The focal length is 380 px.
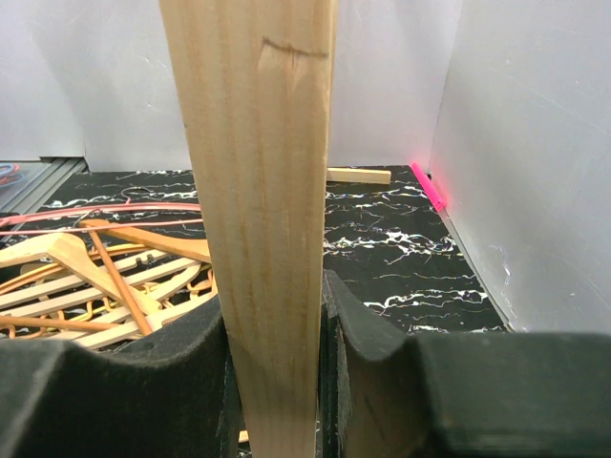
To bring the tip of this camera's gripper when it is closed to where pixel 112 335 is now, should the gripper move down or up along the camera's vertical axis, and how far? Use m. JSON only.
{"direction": "down", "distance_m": 0.085}

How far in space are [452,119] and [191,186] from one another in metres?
0.50

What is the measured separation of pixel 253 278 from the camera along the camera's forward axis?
0.08 metres

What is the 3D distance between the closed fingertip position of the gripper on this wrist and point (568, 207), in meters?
0.38

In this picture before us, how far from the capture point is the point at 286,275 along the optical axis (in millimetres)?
82

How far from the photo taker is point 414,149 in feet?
2.58

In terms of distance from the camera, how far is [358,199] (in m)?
0.69

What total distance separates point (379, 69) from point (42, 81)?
2.092ft

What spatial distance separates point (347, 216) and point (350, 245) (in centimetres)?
7.9

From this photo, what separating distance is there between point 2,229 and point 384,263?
0.61 meters

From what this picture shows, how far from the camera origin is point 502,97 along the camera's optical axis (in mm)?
519

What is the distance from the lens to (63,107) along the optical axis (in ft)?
2.42

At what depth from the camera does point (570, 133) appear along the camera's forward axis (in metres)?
0.39

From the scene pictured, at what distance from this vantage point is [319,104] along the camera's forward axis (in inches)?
2.37

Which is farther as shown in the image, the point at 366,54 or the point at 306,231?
the point at 366,54

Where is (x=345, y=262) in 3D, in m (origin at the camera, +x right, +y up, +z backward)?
(0.057, -0.044, -0.551)

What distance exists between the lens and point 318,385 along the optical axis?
11.1 cm

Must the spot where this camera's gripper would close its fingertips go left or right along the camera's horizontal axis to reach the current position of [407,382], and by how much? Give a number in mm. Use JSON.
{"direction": "right", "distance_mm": 19}

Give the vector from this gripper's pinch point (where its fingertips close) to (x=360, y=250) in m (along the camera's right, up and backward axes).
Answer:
(0.091, -0.010, -0.424)

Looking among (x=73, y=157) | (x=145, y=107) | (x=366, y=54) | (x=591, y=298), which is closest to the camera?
(x=591, y=298)

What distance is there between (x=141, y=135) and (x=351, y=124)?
431 millimetres

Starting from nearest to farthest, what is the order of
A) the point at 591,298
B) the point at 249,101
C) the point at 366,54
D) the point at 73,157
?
1. the point at 249,101
2. the point at 591,298
3. the point at 366,54
4. the point at 73,157

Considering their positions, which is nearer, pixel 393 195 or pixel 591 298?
pixel 591 298

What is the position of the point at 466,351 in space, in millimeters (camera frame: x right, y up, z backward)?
(14, -11, -33)

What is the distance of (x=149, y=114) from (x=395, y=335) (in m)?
0.78

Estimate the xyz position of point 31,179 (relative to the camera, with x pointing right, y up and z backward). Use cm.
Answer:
(-54.8, 10.5, -73.9)

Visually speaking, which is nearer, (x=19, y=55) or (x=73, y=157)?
(x=19, y=55)
